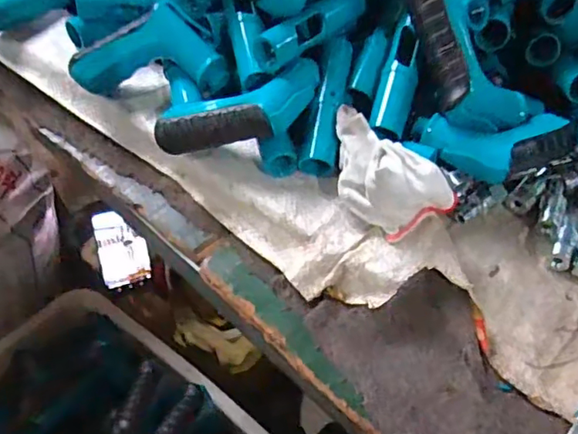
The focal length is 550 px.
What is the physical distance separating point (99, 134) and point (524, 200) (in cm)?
40.3

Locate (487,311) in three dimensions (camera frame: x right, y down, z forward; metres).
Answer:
(0.159, 0.076, 0.434)

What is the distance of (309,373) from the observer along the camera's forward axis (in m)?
0.400

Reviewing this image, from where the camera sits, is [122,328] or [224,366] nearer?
[122,328]

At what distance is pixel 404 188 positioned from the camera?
40.6cm

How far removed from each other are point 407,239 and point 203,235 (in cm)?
17.5

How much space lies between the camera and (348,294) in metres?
0.426

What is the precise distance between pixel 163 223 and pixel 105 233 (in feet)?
1.345

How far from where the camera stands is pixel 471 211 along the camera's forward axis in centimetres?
48.3

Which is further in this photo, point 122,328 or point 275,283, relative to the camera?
point 122,328

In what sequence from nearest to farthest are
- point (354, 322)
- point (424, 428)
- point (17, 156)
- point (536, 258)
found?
point (424, 428) → point (354, 322) → point (536, 258) → point (17, 156)

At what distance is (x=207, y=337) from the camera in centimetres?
79.1

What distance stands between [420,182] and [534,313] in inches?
5.65

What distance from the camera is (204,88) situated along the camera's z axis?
0.497 m

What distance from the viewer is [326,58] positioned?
1.575 ft

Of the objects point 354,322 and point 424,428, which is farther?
point 354,322

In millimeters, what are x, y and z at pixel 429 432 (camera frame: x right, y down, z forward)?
(99, 151, 372)

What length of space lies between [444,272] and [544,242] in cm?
11.7

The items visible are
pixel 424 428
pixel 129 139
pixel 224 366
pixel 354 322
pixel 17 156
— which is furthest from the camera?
pixel 224 366

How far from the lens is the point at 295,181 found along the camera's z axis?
46.5 centimetres

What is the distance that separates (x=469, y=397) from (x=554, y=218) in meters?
0.183

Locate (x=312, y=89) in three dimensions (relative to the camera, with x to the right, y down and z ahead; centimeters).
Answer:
(1.9, -10.3, 46.3)

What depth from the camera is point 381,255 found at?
41.8cm
